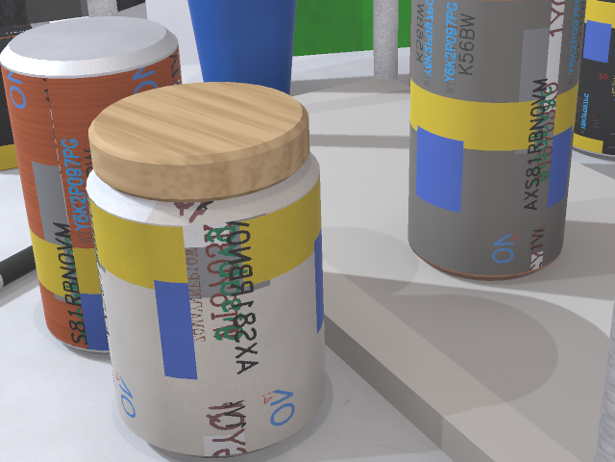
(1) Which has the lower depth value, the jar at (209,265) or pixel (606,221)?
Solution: The jar at (209,265)
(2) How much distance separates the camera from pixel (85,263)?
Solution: About 14.7 inches
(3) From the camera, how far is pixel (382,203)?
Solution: About 19.0 inches
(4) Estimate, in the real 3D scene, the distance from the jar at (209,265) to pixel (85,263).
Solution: About 3.7 inches
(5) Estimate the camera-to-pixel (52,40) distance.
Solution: About 14.4 inches
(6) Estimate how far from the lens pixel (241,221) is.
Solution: About 11.6 inches
